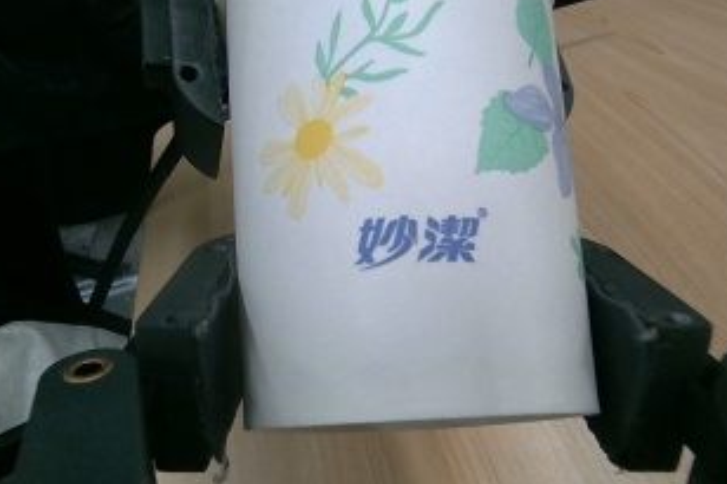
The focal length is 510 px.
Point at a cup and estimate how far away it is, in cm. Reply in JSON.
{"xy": [411, 197], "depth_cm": 7.1}
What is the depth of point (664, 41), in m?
0.398
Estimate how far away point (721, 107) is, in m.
0.326
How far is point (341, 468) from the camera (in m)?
0.203
